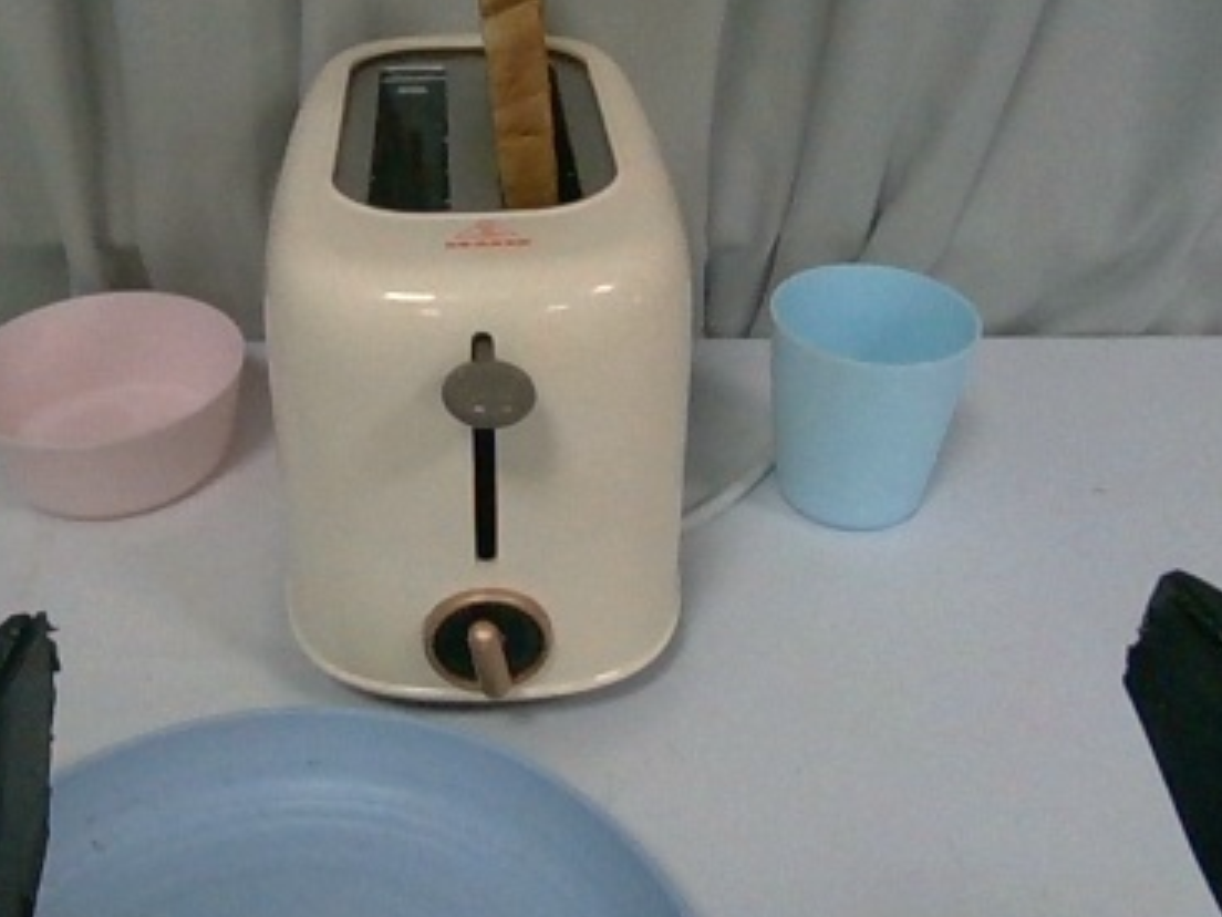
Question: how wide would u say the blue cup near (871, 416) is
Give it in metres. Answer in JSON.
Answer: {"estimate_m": 0.064}

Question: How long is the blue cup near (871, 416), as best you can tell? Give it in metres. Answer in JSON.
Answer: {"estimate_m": 0.100}

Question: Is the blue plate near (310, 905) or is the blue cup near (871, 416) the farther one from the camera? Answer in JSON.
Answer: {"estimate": "blue cup"}

